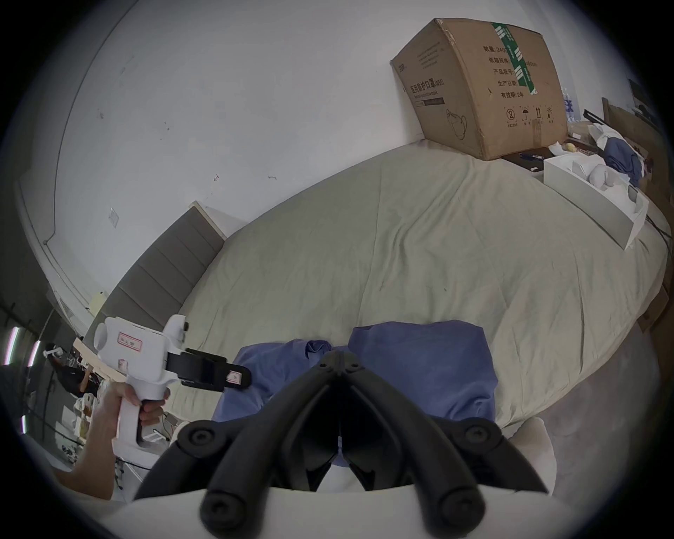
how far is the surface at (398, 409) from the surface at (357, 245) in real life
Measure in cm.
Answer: roughly 40.9 cm
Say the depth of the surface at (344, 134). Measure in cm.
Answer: Close to 94.1 cm.
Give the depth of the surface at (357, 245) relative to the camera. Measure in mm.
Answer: It's roughly 450 mm from the lens.
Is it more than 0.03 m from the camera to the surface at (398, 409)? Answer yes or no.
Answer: yes
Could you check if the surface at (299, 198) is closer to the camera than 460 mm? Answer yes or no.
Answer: no
